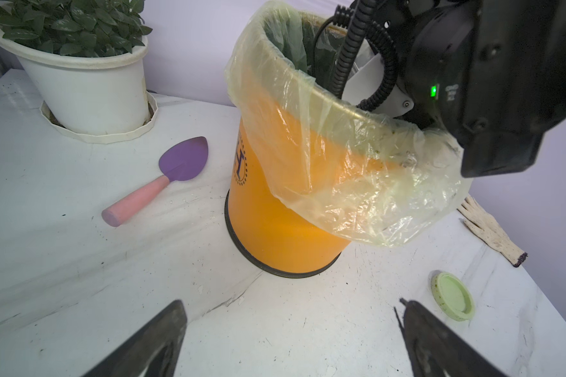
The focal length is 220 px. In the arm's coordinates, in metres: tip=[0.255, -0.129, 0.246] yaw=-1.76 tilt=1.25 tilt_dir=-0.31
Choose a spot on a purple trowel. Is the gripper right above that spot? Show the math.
Purple trowel: at (182, 162)
Going straight down, the gripper lands at: (235, 373)
Gap right in the image ≈ -0.149 m
Gap up in the image ≈ 0.275 m
Image right, in the arm's axes = (cos(yaw), sin(yaw)) = (cos(-1.76), sin(-1.76)) = (-0.188, -0.982)
Image up, in the arm's axes = (-sin(yaw), cos(yaw)) = (0.982, -0.188)
Move = gap right · image right + gap up · image up = -0.149 · (-0.188, -0.982) + 0.275 · (0.982, -0.188) = (0.298, 0.095) m
New position = tip + move = (0.255, -0.129) + (0.298, 0.095) = (0.553, -0.034) m
Distance to move = √(0.298² + 0.095²) = 0.313 m
Lined up (within 0.02 m)? 0.313 ≥ 0.02, so no
